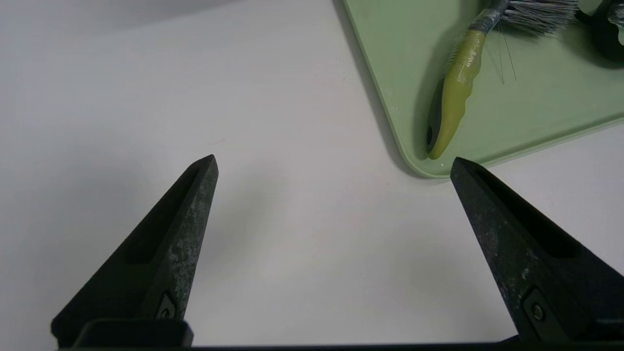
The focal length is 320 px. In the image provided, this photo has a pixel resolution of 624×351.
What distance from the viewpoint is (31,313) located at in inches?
9.73

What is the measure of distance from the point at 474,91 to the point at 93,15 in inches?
14.38

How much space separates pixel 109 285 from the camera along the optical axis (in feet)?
0.22

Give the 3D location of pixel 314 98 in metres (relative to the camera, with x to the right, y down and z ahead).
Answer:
(0.003, -0.072, 0.287)

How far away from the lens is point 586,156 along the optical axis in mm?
287

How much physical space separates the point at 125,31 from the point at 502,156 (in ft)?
1.20

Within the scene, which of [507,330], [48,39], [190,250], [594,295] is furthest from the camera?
[48,39]

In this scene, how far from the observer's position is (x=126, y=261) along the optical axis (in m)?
0.07

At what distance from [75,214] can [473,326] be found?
0.35m

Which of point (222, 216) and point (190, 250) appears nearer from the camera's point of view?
point (190, 250)

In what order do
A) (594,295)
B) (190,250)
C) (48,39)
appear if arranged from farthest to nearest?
(48,39)
(190,250)
(594,295)

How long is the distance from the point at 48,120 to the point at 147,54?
0.340ft

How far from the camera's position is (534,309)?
0.257 feet

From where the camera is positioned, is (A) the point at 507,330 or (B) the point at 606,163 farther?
(B) the point at 606,163

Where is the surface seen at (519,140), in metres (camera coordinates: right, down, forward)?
(0.192, -0.034, 0.286)

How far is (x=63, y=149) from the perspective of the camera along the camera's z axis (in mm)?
270

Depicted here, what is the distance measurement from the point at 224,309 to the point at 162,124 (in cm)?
16.8

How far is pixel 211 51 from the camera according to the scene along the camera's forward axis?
0.956 ft

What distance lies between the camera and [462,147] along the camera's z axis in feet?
0.93

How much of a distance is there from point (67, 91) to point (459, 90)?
34.4cm

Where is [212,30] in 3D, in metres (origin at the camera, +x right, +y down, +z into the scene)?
(-0.093, -0.139, 0.295)

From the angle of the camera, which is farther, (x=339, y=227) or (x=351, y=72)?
(x=351, y=72)

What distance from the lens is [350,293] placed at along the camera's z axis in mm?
260
